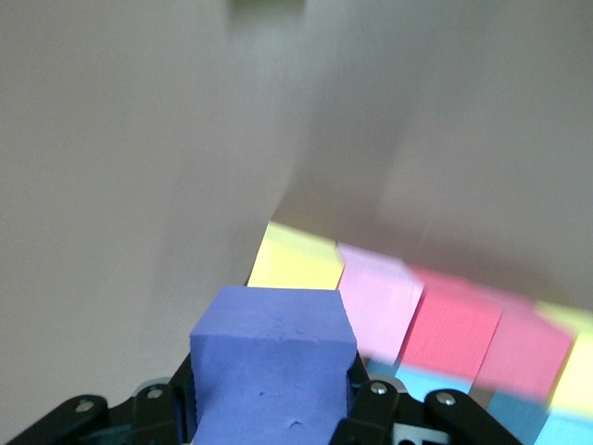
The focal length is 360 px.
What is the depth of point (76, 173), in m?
0.299
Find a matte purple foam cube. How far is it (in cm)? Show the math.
Pixel: (273, 356)
Endpoints: (191, 365), (351, 365)
Size in the image = 351 - 191 = 160 px
Real size ≈ 5.7 cm
Distance from the camera = focal length * real size / size in the image = 360 * 5.7 / 160 = 12.8 cm
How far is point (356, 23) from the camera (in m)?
0.276
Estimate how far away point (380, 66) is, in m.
0.283
